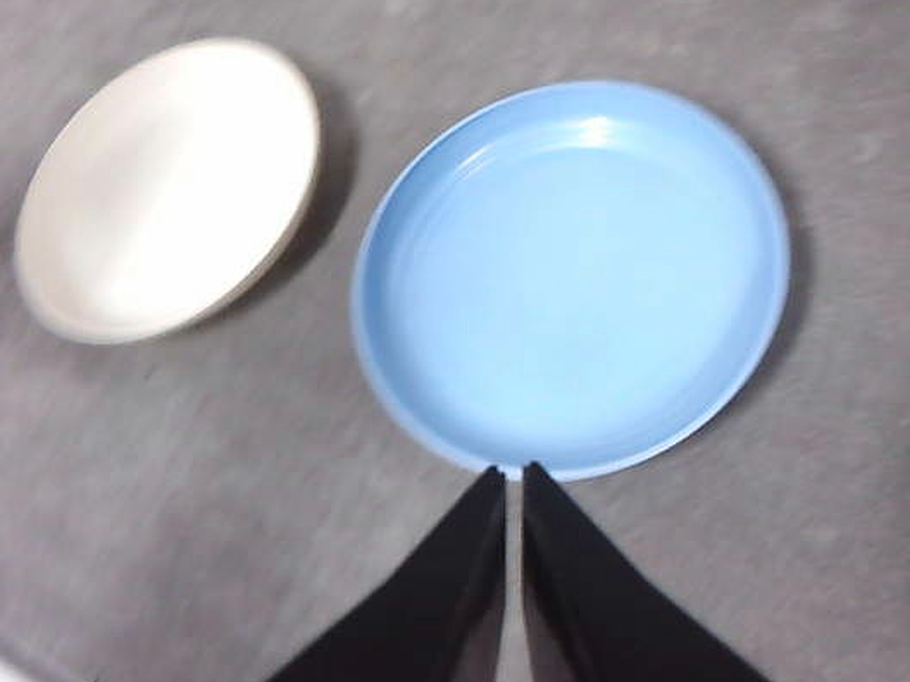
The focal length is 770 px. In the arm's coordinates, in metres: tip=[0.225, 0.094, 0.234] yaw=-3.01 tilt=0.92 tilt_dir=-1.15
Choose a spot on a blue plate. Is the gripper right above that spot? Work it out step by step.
Blue plate: pixel (573, 272)
Going straight down, the gripper lands at: (700, 632)
Gap right in the picture ≈ -0.041 m
Gap up in the picture ≈ 0.159 m
Picture right, in the arm's axes = (cos(yaw), sin(yaw)) = (cos(-3.01), sin(-3.01)) = (-0.991, -0.131)
Picture up, in the arm's axes = (-sin(yaw), cos(yaw)) = (0.131, -0.991)
Move = gap right * picture right + gap up * picture up = -0.041 * (-0.991, -0.131) + 0.159 * (0.131, -0.991) = (0.061, -0.152) m
New position = tip + move = (0.225, 0.094) + (0.061, -0.152) = (0.286, -0.058) m
Distance to move = sqrt(0.061^2 + (-0.152)^2) = 0.164 m
Lined up (within 0.02 m)? 0.164 >= 0.02, so no
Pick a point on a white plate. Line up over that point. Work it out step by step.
White plate: pixel (168, 188)
Going straight down, the gripper lands at: (700, 632)
Gap right in the picture ≈ -0.288 m
Gap up in the picture ≈ 0.256 m
Picture right, in the arm's axes = (cos(yaw), sin(yaw)) = (cos(-3.01), sin(-3.01)) = (-0.991, -0.131)
Picture up, in the arm's axes = (-sin(yaw), cos(yaw)) = (0.131, -0.991)
Move = gap right * picture right + gap up * picture up = -0.288 * (-0.991, -0.131) + 0.256 * (0.131, -0.991) = (0.319, -0.216) m
New position = tip + move = (0.225, 0.094) + (0.319, -0.216) = (0.544, -0.122) m
Distance to move = sqrt(0.319^2 + (-0.216)^2) = 0.385 m
Lined up already (within 0.02 m)? 0.385 >= 0.02, so no
